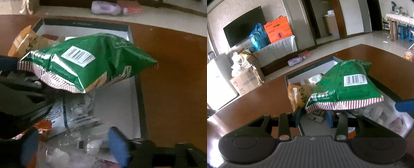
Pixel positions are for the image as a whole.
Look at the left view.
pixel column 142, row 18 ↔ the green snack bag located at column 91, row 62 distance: 169.6 cm.
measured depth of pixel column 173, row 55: 38.3 cm.
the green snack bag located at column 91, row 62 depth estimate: 18.7 cm.
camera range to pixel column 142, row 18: 173.0 cm.
